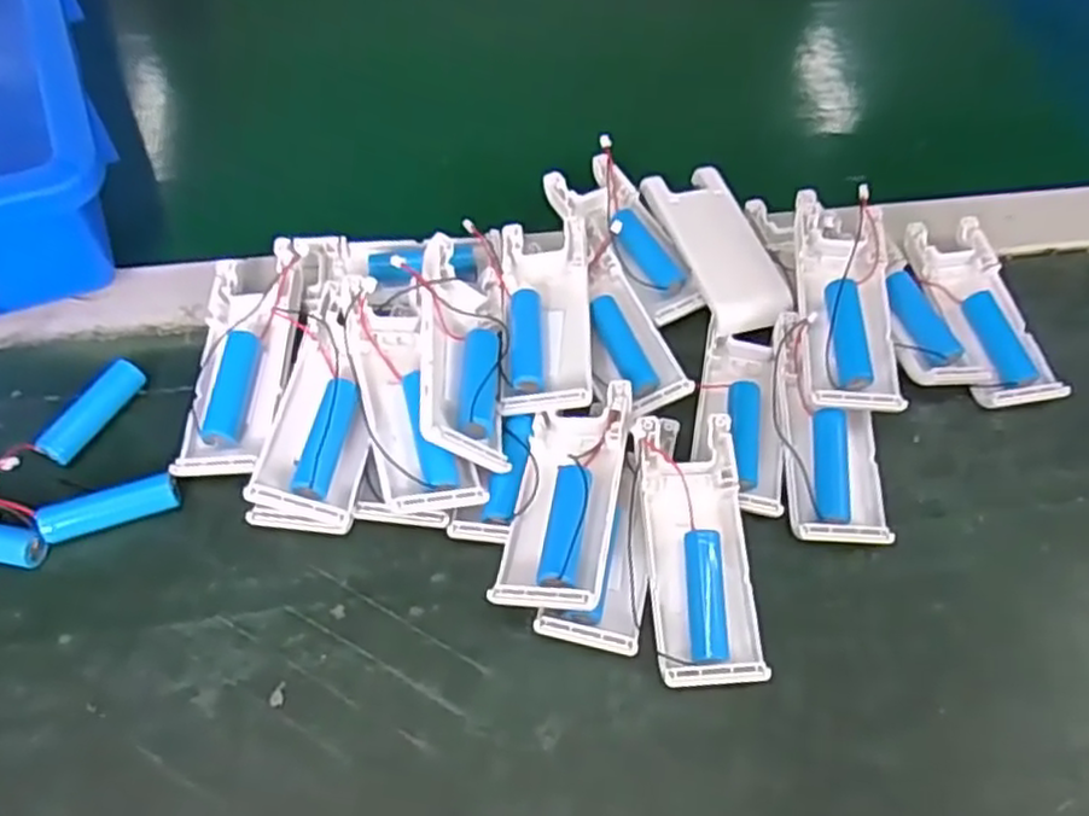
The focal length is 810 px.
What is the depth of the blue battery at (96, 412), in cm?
33.7
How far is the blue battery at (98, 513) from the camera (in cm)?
31.8
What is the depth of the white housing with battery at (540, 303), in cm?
36.2
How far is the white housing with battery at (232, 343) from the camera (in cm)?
35.1
